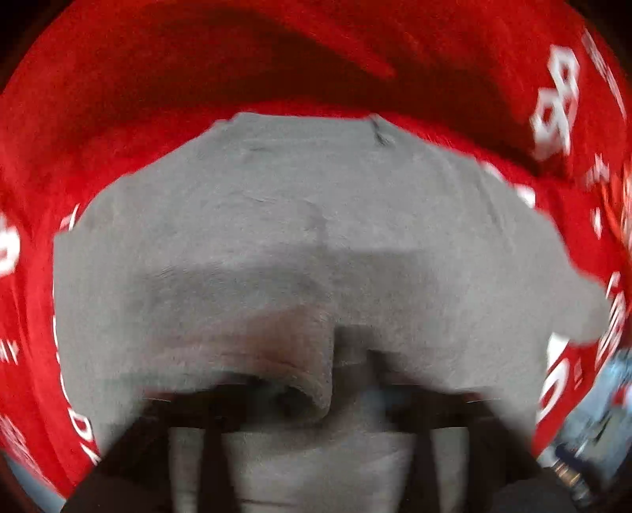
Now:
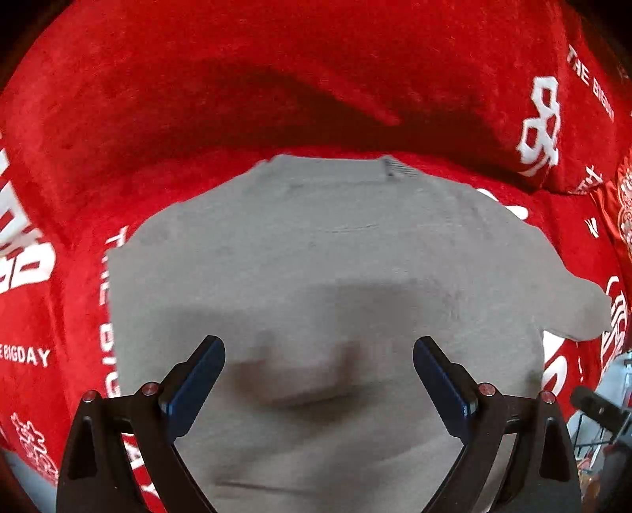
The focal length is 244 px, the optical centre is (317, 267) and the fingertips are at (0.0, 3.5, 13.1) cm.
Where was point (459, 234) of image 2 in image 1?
[460, 214]
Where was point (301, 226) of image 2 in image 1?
[261, 198]
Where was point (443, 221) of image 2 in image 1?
[442, 198]
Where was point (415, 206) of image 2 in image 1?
[407, 176]
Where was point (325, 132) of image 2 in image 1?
[298, 85]
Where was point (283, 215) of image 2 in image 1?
[240, 184]
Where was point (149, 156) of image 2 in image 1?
[98, 125]
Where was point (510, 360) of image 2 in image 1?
[511, 362]
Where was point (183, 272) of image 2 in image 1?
[123, 258]
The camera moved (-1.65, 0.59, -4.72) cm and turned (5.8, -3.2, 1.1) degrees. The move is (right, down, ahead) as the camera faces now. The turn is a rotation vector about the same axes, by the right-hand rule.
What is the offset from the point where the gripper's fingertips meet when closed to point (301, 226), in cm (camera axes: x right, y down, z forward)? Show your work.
Match in image 1: (261, 198)
Lens distortion: too large to triangulate
Depth by eye ~ 21.7 cm
Right of the camera = (x - centre x) * depth / focal length = (301 - 317) * 21.7 / 244 = -1.4 cm
Down from the camera = (y - centre y) * depth / focal length = (226 - 267) * 21.7 / 244 = -3.6 cm
From the fingertips = (right, down, depth) - fingertips = (-1.4, -3.6, 21.7) - (0.0, 3.5, 13.1) = (-1.4, -7.1, 8.6) cm
Between the fingers? no
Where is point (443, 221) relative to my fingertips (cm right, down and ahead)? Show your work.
Match in image 1: (442, 198)
Lens distortion: too large to triangulate
Depth by eye ~ 22.9 cm
Right of the camera ~ 13.3 cm
Down from the camera ~ -4.8 cm
From the fingertips = (right, down, depth) - fingertips = (13.3, -4.8, 22.9) - (0.0, 3.5, 13.1) = (13.3, -8.3, 9.8) cm
Between the fingers? no
